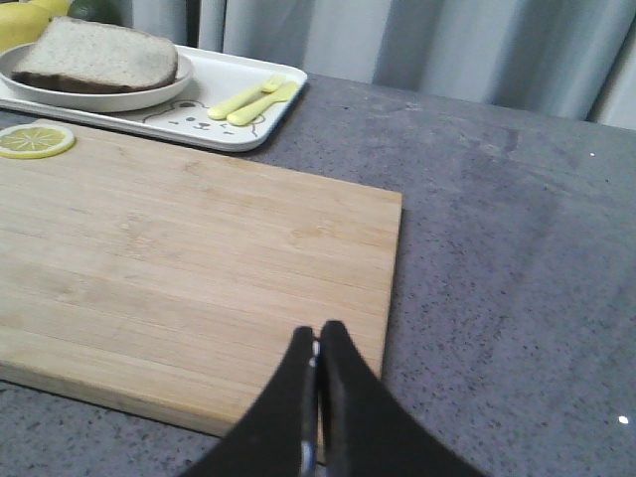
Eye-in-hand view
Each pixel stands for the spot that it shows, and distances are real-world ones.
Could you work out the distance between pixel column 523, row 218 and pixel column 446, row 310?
0.162 m

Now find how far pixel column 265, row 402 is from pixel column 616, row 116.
0.741 m

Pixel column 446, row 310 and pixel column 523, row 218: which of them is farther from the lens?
pixel column 523, row 218

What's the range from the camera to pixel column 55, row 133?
0.409 m

